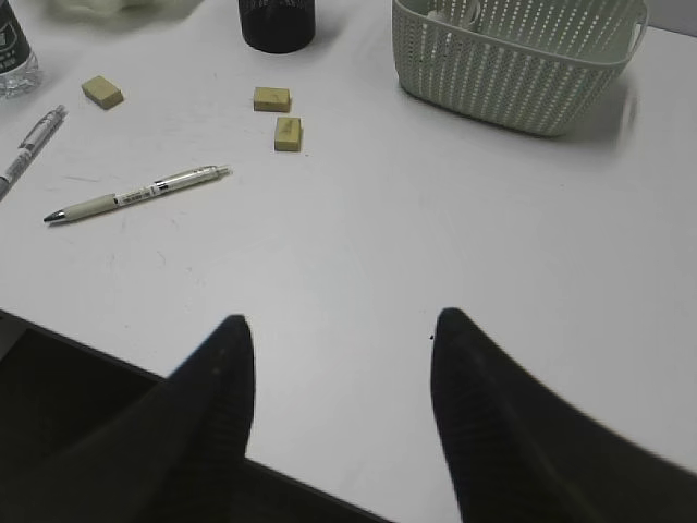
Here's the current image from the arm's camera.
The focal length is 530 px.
[request] Give me the side offset to the basket located at 516,64, measured from the fingertips.
1: right: 143 mm
2: left: 143 mm
[reply] 1
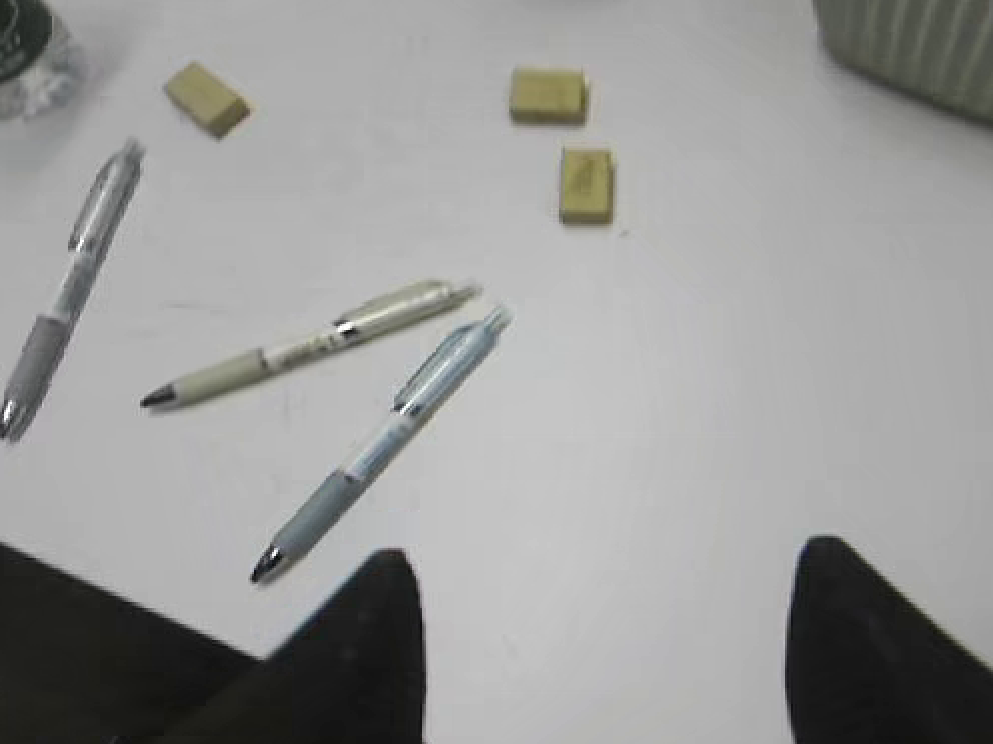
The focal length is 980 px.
[request] Give me the side offset to the pen located at 473,343, measured from the fingertips.
1: left: 49 mm
2: right: 49 mm
[reply] 1
